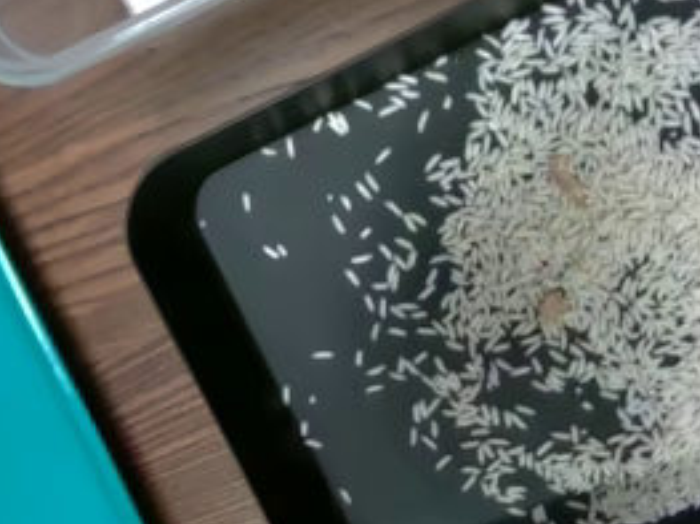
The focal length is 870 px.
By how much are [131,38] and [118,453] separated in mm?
147

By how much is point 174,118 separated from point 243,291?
0.202 ft

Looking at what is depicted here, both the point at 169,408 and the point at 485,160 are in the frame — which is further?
the point at 169,408

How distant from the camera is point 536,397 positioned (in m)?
0.288

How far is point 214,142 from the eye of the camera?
0.915 ft

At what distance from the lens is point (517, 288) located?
0.920 feet

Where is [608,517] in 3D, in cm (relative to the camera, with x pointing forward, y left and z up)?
(29.5, -8.5, -8.5)

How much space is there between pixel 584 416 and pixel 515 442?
24mm

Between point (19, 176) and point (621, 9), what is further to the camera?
point (19, 176)

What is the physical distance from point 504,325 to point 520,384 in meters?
0.020

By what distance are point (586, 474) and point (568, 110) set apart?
0.119 m

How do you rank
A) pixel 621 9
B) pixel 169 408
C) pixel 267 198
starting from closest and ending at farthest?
pixel 621 9
pixel 267 198
pixel 169 408

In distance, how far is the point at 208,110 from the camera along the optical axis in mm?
280

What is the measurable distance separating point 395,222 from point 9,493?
17.8 centimetres

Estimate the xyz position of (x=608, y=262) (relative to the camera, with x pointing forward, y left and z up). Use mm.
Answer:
(276, -79, 0)

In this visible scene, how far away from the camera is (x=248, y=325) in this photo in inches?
11.46

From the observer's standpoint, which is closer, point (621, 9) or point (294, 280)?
point (621, 9)

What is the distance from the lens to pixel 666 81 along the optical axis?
0.265m

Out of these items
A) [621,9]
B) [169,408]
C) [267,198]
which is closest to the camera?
[621,9]

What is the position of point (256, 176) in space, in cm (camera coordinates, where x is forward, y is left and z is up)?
(28.0, 3.1, 2.8)

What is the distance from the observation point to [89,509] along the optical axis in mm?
311

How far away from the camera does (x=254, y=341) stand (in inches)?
11.50

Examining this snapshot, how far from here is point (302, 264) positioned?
0.285 m
